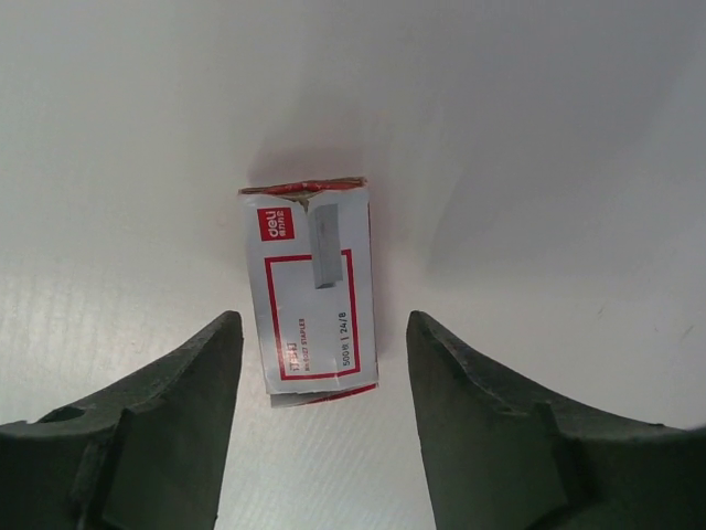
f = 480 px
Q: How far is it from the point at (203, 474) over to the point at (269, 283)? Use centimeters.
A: About 6.1 cm.
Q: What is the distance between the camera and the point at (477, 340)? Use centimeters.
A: Maybe 17.7 cm.
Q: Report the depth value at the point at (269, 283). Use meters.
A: 0.146 m from the camera.
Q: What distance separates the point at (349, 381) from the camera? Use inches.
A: That's 6.3 in.
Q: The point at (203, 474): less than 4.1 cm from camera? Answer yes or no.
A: No.
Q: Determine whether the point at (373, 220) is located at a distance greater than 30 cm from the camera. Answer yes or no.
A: No.
